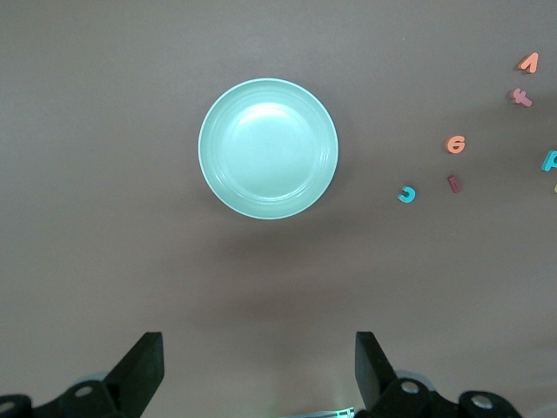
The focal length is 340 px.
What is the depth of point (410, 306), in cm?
57.9
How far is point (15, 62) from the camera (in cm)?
46.4
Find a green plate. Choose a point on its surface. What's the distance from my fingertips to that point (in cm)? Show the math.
Where the fingertips would meet: at (260, 340), depth ≈ 16.4 cm
Green plate: at (270, 144), depth ≈ 49.3 cm
Forward = object depth − fingertip depth = 49.3 − 16.4 = 32.9 cm
Right of the fingertips ≈ -0.6 cm
Down from the fingertips ≈ -16.3 cm
Total distance = √(forward² + right² + down²) = √(32.9² + (-0.6)² + (-16.3)²) = 36.7 cm
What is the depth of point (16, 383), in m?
0.62
